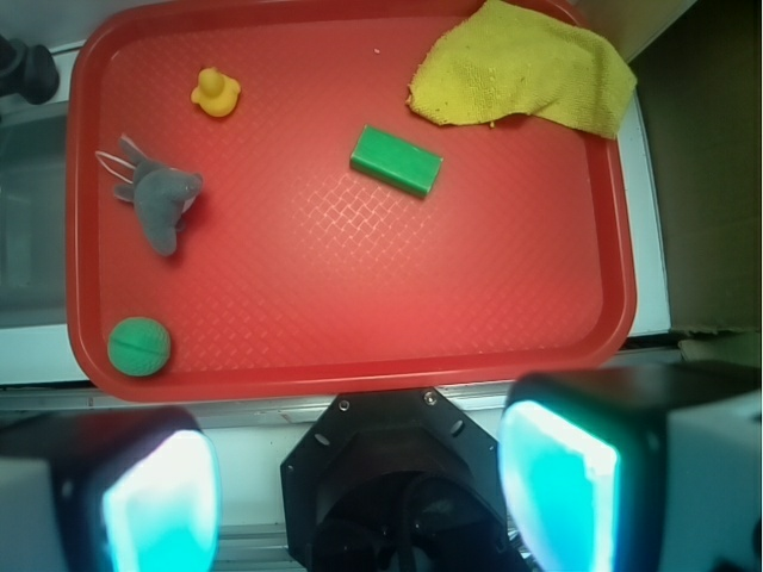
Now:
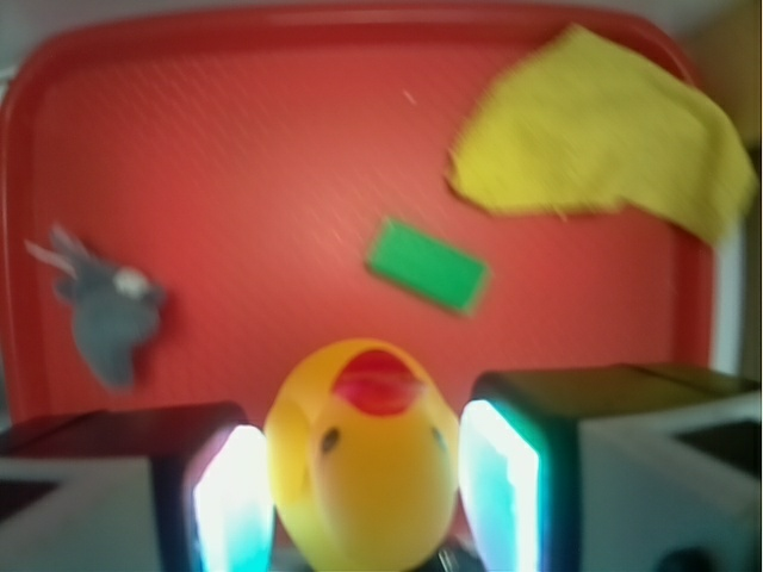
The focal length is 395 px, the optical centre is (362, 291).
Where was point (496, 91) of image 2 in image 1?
[438, 43]
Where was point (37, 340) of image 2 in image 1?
[93, 233]
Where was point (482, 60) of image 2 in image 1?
[427, 25]
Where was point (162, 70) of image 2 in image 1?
[201, 38]
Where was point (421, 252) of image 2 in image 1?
[390, 149]
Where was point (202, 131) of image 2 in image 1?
[229, 77]
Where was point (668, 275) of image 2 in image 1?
[582, 169]
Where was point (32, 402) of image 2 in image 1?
[85, 281]
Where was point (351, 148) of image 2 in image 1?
[337, 85]
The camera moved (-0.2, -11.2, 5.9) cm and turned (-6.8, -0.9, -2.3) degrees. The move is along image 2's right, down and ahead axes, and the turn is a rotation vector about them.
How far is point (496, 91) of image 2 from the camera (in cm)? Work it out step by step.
In image 1: (438, 43)
Lens distortion: too large to triangulate
Depth by eye ≈ 20.4 cm
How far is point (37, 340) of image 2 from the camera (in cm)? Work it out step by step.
In image 1: (93, 233)
Lens distortion: too large to triangulate
Depth by eye ≈ 21.5 cm
